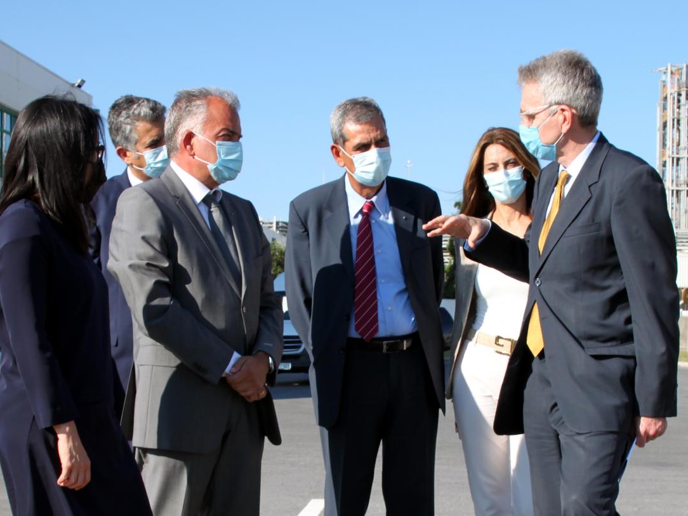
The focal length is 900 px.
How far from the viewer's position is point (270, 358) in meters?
4.01

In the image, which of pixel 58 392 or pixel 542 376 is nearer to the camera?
pixel 58 392

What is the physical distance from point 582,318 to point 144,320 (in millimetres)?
1740

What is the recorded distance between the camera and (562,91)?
370cm

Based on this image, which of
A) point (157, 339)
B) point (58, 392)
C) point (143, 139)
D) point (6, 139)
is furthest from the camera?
point (6, 139)

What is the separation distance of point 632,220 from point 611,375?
595 millimetres

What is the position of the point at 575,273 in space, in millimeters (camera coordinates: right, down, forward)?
(907, 60, 3541)

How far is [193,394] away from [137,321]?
384mm

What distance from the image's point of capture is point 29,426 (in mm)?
3042

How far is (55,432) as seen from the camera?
305cm

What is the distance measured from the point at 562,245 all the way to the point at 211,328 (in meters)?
1.49

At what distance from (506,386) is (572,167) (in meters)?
0.98

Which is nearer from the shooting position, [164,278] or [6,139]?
[164,278]

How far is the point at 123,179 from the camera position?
5043 millimetres

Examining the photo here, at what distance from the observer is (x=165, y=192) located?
3.94 m

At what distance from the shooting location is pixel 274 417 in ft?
13.2

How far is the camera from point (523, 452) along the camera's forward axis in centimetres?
472

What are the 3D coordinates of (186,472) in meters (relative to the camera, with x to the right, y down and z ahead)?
(-0.65, 0.88, 3.71)

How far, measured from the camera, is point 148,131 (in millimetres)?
5114

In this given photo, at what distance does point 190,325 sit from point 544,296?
1449 millimetres

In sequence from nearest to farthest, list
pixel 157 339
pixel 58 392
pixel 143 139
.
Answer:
pixel 58 392 < pixel 157 339 < pixel 143 139

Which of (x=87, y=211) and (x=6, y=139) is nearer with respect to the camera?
(x=87, y=211)

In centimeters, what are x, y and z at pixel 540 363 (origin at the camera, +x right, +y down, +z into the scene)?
(83, 45, 379)
